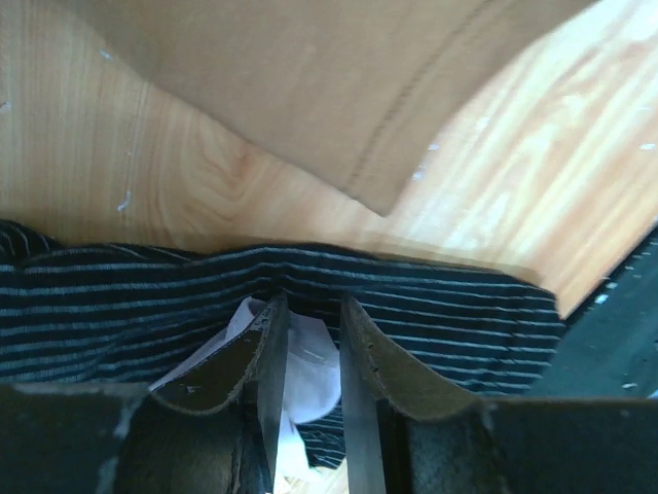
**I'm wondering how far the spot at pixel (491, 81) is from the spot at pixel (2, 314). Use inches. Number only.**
5.7

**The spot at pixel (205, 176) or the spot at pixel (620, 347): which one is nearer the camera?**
spot at pixel (205, 176)

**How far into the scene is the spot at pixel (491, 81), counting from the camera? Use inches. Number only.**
5.0

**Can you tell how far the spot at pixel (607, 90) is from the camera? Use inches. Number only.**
5.5

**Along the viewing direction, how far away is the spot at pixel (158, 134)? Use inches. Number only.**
4.4

